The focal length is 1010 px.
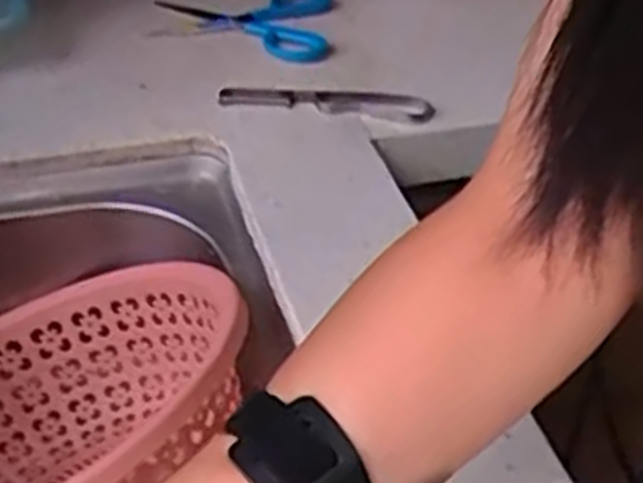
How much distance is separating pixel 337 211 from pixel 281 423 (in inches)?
13.42

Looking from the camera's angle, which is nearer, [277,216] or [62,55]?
[277,216]

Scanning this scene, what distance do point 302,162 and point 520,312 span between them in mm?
396

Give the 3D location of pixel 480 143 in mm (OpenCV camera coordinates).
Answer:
(127, -78, 807)

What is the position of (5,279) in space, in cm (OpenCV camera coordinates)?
(-23.5, 2.9, 76.1)

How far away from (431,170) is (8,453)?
15.16 inches

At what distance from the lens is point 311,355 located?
14.45 inches

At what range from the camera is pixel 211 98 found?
0.79 metres

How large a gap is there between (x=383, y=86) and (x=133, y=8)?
0.24 meters

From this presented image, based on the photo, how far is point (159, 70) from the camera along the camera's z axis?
82.4 centimetres

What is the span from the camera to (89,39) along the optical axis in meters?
0.86

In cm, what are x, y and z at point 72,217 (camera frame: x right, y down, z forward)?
(-18.2, -1.7, 74.6)

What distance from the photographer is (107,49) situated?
33.68 inches

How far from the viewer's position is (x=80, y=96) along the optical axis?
0.79 m

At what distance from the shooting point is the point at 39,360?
0.77 metres

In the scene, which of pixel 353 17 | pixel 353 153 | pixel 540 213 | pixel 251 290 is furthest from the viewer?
pixel 353 17

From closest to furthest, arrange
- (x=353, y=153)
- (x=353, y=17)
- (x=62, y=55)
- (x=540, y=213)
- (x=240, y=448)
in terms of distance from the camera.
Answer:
(x=540, y=213) < (x=240, y=448) < (x=353, y=153) < (x=62, y=55) < (x=353, y=17)

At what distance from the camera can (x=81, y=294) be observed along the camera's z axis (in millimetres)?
770

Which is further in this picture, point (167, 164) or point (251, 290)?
point (167, 164)

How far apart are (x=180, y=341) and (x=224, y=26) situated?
0.30 metres

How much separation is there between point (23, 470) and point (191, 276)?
20.1 centimetres

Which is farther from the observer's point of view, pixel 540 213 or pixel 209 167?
pixel 209 167

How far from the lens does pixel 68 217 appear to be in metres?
0.74
